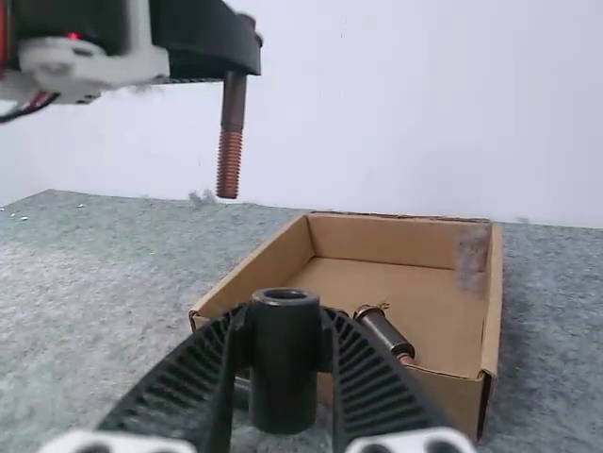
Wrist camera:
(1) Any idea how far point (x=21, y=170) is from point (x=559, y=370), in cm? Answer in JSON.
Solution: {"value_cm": 75.2}
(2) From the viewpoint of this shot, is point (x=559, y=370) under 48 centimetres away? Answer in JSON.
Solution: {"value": true}
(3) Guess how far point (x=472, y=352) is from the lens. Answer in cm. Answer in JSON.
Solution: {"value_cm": 22.9}
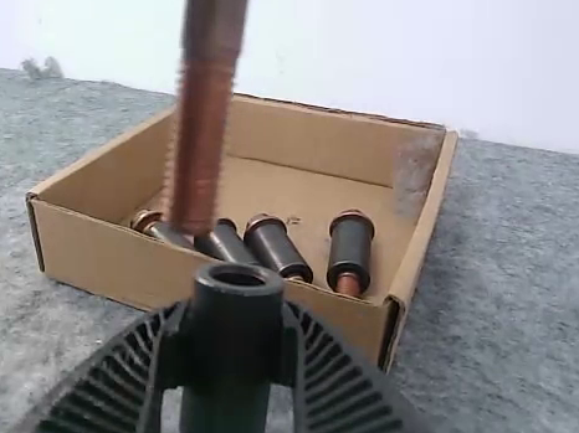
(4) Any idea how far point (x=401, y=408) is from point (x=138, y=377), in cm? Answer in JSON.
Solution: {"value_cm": 4.1}
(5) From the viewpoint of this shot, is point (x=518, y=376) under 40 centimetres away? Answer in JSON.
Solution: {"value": true}
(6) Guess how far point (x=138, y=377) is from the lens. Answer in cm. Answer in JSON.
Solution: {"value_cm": 8.9}
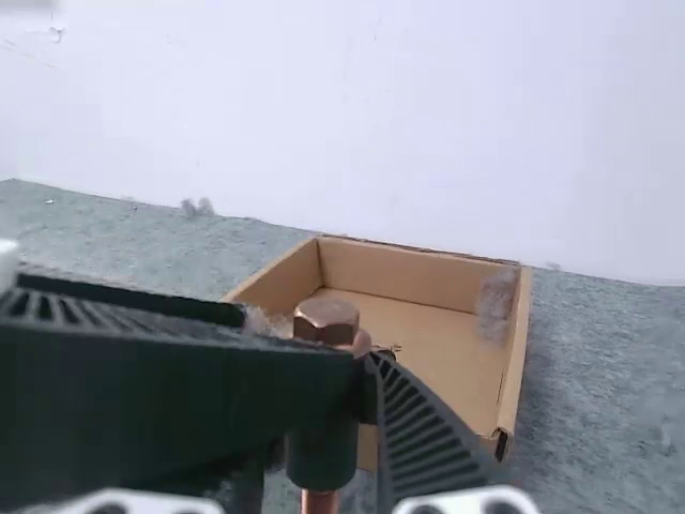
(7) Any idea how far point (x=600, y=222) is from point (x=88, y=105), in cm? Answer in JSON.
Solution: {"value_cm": 52.9}
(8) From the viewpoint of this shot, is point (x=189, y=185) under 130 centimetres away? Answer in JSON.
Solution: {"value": true}
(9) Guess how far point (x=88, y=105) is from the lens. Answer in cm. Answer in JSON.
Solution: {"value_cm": 53.3}
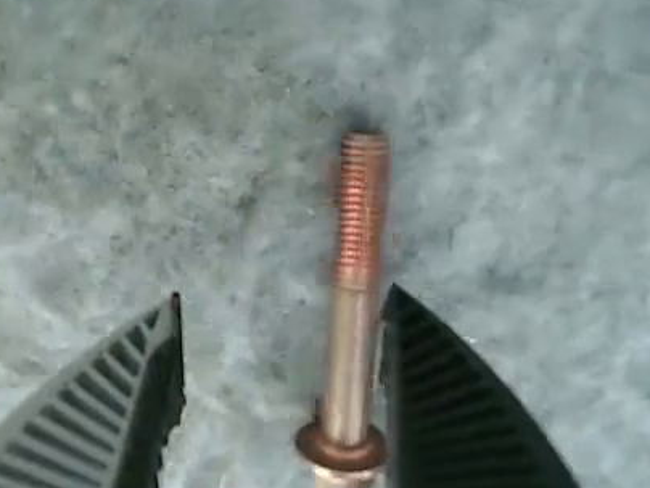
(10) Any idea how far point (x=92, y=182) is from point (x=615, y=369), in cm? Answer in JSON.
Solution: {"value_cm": 11.1}
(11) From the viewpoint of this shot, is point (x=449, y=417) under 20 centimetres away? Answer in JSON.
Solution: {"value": true}
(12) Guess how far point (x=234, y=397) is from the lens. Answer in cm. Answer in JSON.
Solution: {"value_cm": 15.2}
